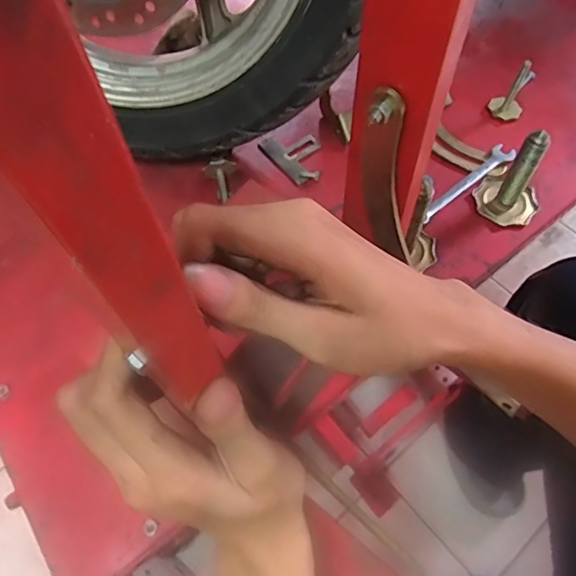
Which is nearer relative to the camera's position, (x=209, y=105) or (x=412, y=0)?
(x=412, y=0)

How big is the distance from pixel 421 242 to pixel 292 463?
0.917 ft

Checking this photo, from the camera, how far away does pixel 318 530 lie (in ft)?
1.129

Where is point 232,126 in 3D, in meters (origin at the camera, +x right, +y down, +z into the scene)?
(-0.050, -0.145, 0.449)

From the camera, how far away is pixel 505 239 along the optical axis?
18.81 inches

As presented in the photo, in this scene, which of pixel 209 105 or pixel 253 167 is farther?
pixel 253 167

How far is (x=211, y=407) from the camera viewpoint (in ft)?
0.622

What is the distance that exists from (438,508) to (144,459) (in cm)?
72.5

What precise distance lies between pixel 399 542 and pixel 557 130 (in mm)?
598

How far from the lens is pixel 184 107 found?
17.61 inches

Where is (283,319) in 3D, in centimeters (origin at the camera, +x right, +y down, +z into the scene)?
(-0.2, 1.1, 19.7)

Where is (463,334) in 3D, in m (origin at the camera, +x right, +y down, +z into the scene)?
(0.076, 0.019, 0.232)

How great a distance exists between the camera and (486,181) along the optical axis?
1.647 feet

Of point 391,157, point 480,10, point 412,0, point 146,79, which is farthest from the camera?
point 480,10

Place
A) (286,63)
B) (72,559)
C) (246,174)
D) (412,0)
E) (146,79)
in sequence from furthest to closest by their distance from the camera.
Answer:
(246,174)
(146,79)
(286,63)
(72,559)
(412,0)

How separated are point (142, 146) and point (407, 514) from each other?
0.662 m

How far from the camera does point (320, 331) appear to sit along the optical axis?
0.200 m

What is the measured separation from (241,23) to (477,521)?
2.481ft

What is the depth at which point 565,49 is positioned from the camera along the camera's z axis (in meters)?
0.596

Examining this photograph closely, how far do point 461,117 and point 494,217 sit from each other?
126mm

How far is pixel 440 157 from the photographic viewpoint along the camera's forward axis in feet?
1.701

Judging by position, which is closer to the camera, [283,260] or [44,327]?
[283,260]

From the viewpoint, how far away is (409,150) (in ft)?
0.833
